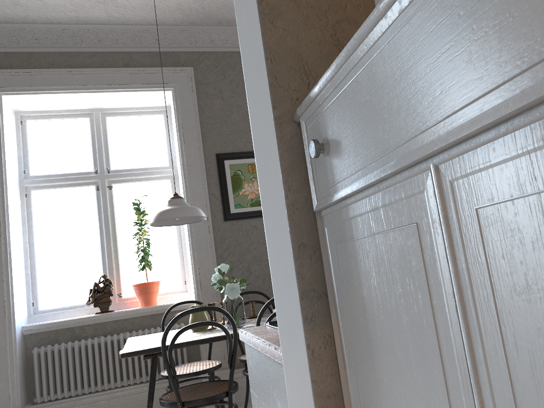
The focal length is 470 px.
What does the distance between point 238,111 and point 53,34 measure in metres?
1.67

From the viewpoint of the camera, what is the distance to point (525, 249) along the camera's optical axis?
0.34m

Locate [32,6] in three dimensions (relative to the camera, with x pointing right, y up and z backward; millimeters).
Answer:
(-1994, 1517, -3606)

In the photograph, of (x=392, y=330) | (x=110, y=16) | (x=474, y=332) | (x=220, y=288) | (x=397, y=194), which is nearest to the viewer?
(x=474, y=332)

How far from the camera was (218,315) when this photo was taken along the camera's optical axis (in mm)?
3959

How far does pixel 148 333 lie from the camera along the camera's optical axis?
3.95 meters

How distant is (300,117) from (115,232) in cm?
387

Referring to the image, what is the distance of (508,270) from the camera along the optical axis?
363mm

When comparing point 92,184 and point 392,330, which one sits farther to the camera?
point 92,184

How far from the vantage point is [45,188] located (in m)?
4.16

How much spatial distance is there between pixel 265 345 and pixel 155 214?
1976 mm

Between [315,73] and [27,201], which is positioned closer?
[315,73]

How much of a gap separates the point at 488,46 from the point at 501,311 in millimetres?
206

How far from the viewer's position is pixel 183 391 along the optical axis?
8.89 ft

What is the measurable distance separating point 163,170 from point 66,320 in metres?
1.54

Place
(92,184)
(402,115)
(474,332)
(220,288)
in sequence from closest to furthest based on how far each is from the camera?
(474,332) → (402,115) → (220,288) → (92,184)

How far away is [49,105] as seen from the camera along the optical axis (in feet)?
13.6

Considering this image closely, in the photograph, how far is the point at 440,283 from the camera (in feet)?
1.48

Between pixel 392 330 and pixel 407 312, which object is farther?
pixel 392 330

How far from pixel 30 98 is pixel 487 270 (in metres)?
4.38

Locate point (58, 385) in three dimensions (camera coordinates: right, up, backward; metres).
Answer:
(-1.82, -1.42, -3.67)

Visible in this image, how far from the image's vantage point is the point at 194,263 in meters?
3.99

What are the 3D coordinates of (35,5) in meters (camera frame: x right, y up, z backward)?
(-1.97, 1.52, -3.60)
